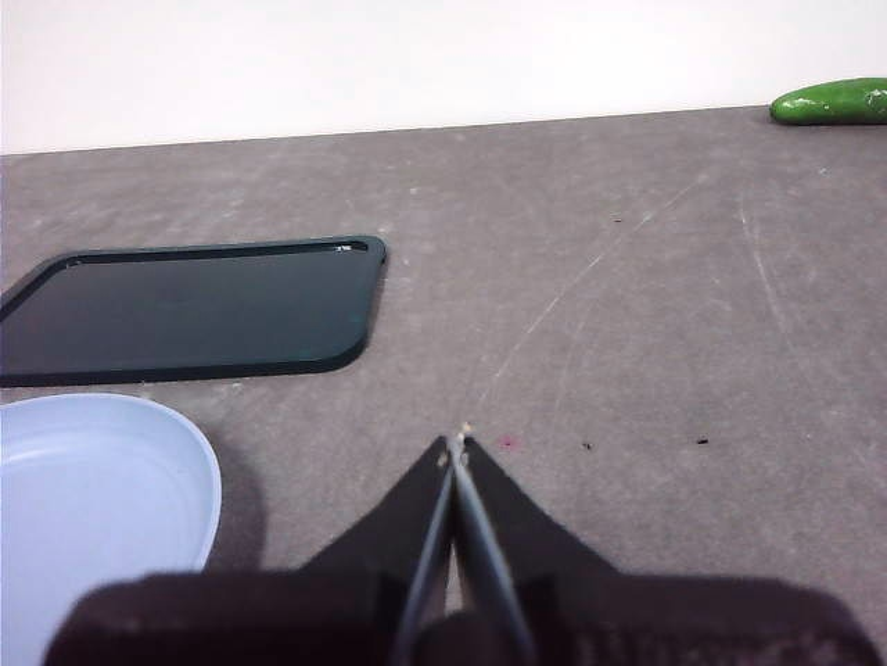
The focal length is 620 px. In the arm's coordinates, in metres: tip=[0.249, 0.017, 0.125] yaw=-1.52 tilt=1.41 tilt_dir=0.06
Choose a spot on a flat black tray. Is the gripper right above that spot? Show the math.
Flat black tray: at (193, 307)
Going straight down, the gripper lands: below the picture
Error right in the picture ≈ -0.175 m
Error up in the picture ≈ 0.264 m
Picture right, in the arm's axes = (cos(yaw), sin(yaw)) = (cos(-1.52), sin(-1.52)) = (0.051, -0.999)
Picture up, in the arm's axes = (-sin(yaw), cos(yaw)) = (0.999, 0.051)
Move = error right × picture right + error up × picture up = -0.175 × (0.051, -0.999) + 0.264 × (0.999, 0.051) = (0.255, 0.188) m
Target = tip + move = (0.249, 0.017) + (0.255, 0.188) = (0.504, 0.205) m
Distance to move = √(0.255² + 0.188²) = 0.317 m
Lined up (within 0.02 m)? 0.317 ≥ 0.02, so no
